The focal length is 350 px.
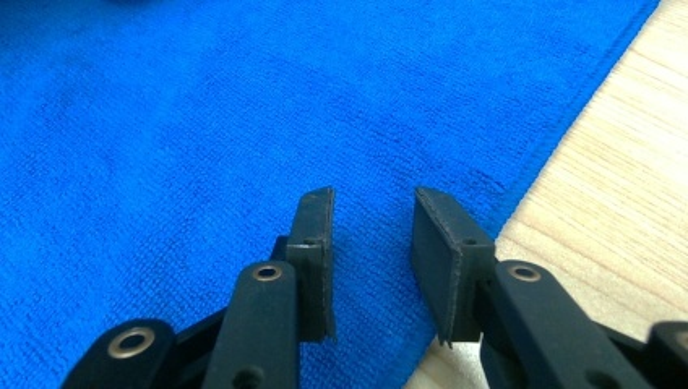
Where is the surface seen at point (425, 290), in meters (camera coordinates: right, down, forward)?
(0.020, 0.024, 0.086)

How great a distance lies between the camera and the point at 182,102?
0.479 ft

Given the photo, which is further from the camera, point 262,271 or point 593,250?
point 593,250

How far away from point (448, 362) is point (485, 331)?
37mm

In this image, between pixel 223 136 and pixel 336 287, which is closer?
pixel 336 287

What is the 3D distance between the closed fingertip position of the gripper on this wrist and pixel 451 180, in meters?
0.033

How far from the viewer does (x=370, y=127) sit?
0.134 m

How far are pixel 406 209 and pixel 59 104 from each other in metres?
0.153

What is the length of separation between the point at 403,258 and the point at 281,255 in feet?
0.139

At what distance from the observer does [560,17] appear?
0.153m

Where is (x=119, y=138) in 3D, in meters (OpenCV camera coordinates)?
(-0.090, -0.022, 0.141)

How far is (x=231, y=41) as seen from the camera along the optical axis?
6.25 inches

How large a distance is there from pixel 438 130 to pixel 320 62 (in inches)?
2.30

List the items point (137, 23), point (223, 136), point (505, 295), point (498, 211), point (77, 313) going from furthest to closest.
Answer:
point (137, 23) → point (223, 136) → point (498, 211) → point (77, 313) → point (505, 295)

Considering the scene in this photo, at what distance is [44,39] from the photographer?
168 millimetres

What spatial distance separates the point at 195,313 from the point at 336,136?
0.076 m

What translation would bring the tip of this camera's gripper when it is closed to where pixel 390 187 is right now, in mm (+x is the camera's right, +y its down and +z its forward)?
(8, -9, 11)

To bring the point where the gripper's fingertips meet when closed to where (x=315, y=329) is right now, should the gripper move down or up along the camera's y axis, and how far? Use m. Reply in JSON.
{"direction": "down", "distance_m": 0.022}

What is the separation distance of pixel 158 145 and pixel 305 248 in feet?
0.325

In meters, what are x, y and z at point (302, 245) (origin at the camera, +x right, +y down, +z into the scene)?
(-0.008, 0.010, 0.070)

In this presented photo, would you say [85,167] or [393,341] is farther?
[85,167]

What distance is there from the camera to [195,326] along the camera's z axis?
0.209 feet

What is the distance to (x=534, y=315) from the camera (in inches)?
2.19

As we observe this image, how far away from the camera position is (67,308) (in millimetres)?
100

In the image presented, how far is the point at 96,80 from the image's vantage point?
6.09 inches

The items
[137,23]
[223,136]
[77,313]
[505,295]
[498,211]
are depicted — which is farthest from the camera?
[137,23]

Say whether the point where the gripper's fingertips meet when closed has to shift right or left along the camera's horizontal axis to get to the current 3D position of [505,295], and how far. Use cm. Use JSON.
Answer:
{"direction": "right", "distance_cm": 1.9}
